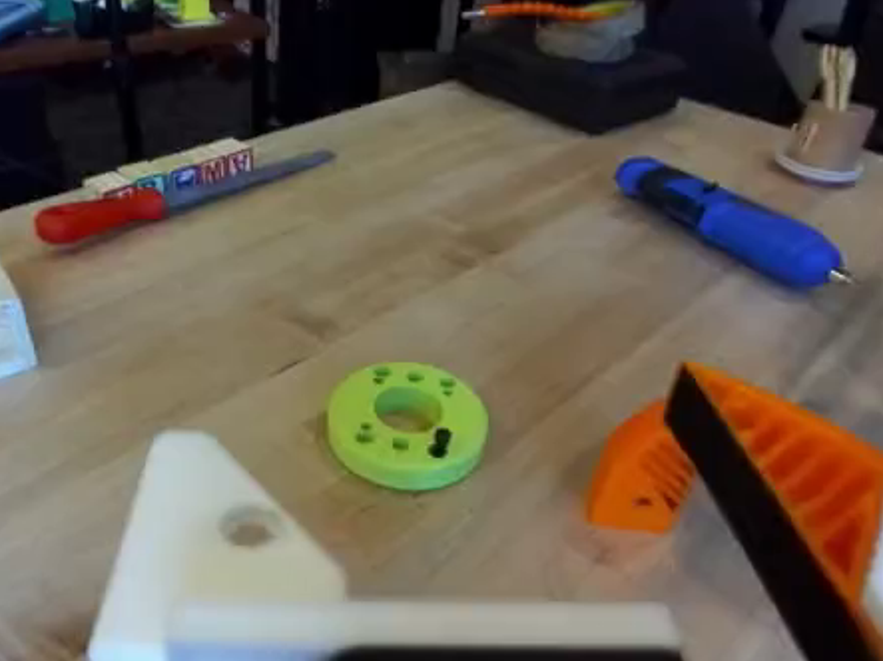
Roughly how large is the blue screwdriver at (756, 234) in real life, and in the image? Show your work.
Actual span ≈ 20.6 cm
Edge pixels: (621, 167), (851, 282)
Span in pixels = √((851 - 621)² + (282 - 167)²) = 257 px
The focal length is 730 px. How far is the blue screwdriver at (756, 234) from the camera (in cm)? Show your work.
Distance from the camera = focal length · actual span / span in pixels = 730 · 20.6 / 257 = 58.5 cm
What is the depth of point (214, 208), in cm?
62.8
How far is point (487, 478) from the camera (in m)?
0.387
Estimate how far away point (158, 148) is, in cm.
275.7
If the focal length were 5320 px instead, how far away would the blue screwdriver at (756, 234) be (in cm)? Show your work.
Distance from the camera = focal length · actual span / span in pixels = 5320 · 20.6 / 257 = 426.4 cm
